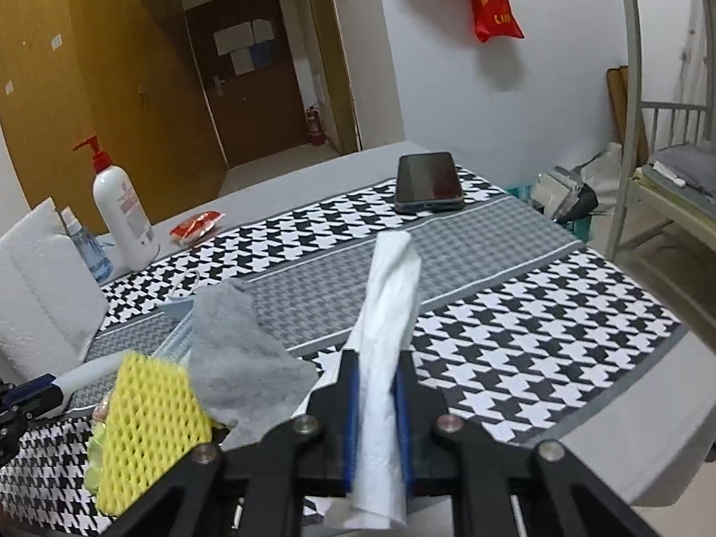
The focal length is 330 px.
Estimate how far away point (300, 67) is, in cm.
313.8
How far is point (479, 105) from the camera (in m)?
1.303
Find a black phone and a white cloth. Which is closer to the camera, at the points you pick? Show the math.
Black phone: pixel (427, 181), depth ~ 38.6 cm
White cloth: pixel (382, 331), depth ~ 12.4 cm
Compare the depths: 12.4 < 38.6
Closer to the camera: white cloth
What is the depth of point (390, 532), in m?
0.123
